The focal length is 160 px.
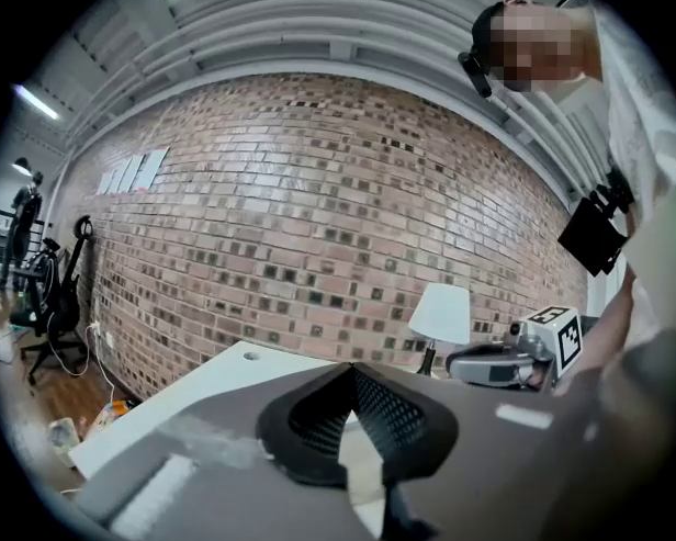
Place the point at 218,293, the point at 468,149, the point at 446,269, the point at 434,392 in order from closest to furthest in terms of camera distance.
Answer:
the point at 434,392
the point at 218,293
the point at 446,269
the point at 468,149

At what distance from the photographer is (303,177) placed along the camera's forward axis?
633 millimetres

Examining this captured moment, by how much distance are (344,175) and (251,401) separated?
746mm

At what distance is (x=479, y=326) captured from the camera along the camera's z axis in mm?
616

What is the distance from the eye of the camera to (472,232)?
0.65 m

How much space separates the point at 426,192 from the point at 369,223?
32.3 cm

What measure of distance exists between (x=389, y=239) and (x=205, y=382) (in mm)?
726

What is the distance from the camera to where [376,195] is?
2.101 feet

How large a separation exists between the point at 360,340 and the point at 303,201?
1.916 feet

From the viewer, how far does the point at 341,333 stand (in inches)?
23.21

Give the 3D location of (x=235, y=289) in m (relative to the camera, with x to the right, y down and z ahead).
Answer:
(-0.396, 0.070, 0.582)

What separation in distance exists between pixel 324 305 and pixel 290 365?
0.24m

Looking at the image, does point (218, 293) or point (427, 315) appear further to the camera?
point (218, 293)

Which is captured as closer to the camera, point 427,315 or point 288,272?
point 427,315

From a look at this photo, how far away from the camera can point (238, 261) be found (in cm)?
59.2

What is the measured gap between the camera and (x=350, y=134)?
2.180 feet

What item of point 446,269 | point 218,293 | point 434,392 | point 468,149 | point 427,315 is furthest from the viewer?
point 468,149

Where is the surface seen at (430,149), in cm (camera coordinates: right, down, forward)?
(47.3, -63.3, 68.2)

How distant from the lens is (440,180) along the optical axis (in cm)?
66.6

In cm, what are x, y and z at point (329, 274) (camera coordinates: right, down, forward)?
(-3.0, 1.6, 60.5)

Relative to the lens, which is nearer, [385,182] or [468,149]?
[385,182]

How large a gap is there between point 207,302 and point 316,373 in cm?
70.5

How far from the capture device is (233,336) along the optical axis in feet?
1.86
